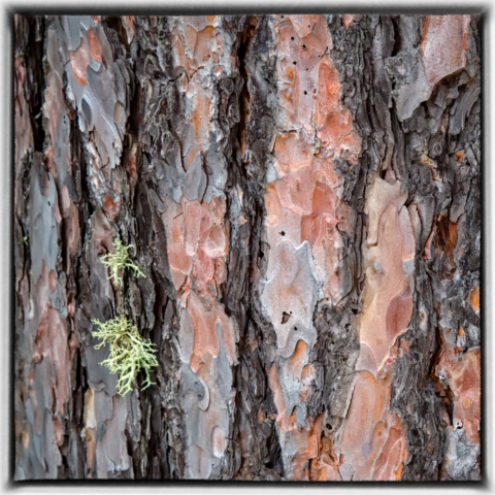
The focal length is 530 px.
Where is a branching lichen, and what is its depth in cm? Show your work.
Location: (125, 352)
Opposite edges: (109, 320), (143, 389)
Size in the image = √((143 − 109)² + (389 − 320)²) = 77 px
Actual size ≈ 6.5 cm
Depth = focal length × actual size ÷ size in the image = 530 × 6.5 ÷ 77 = 44.7 cm
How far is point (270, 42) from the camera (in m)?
0.428
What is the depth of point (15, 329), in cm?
46.0
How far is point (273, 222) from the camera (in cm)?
43.5
